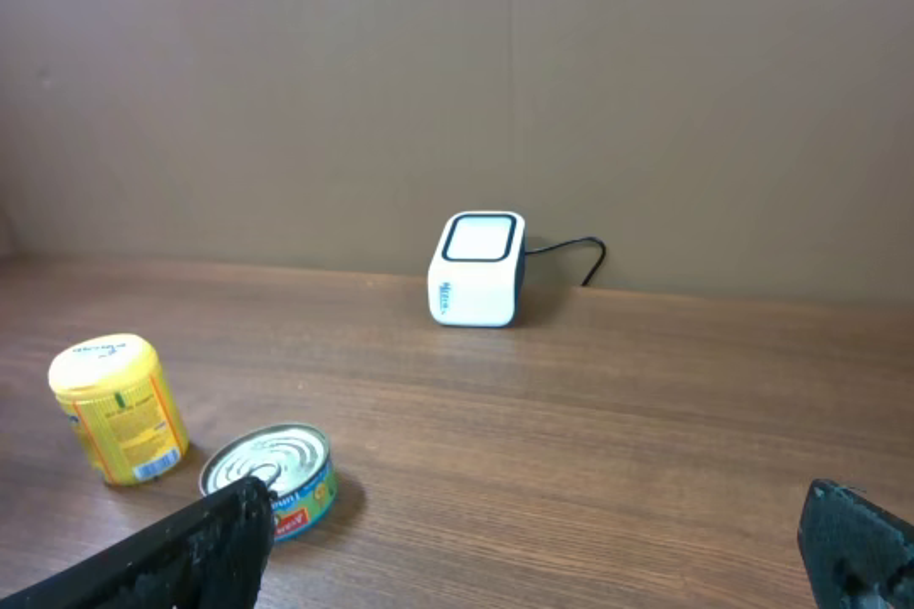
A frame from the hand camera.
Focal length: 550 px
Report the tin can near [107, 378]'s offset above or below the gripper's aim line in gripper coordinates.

Down by 111 mm

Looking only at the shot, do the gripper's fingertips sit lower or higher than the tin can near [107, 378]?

Lower

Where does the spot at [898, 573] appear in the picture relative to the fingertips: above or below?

Below

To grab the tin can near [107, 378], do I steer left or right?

Left

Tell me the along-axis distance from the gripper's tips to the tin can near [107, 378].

212 mm

